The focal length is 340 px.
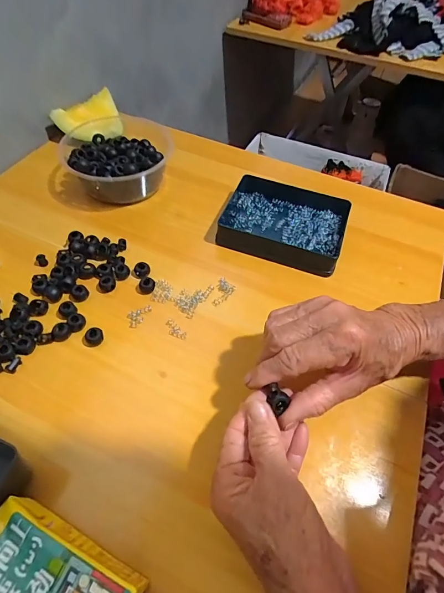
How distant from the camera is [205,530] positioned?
0.254 meters

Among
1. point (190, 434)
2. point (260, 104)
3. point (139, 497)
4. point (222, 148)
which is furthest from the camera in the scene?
point (260, 104)

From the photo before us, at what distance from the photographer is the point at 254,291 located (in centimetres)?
38.3

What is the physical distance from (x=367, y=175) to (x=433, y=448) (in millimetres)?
844

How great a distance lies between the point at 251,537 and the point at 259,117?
149.3 cm

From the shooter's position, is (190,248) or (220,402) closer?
(220,402)

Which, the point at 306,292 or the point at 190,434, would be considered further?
the point at 306,292

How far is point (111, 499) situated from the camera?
26.3 centimetres

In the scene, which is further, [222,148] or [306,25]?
[306,25]

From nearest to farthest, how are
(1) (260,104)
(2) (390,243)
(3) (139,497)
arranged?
(3) (139,497), (2) (390,243), (1) (260,104)

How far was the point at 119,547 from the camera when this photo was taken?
0.245 meters

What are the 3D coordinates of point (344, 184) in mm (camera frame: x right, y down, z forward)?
(180, -165, 496)

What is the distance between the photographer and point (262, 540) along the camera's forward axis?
19.0cm

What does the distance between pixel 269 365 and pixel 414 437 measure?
158 mm

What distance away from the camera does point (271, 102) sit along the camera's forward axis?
4.296 feet

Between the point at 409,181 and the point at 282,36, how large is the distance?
0.505 m

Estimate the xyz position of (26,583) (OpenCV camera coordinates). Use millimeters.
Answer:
(-118, 173, 203)

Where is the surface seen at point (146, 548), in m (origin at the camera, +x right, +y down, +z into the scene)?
(-0.055, 0.184, 0.246)

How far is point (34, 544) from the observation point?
0.211 metres

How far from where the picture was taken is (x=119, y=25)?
2.169 ft

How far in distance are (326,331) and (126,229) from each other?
0.295 meters

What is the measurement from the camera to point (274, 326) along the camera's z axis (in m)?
0.268

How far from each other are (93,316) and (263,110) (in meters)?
1.289
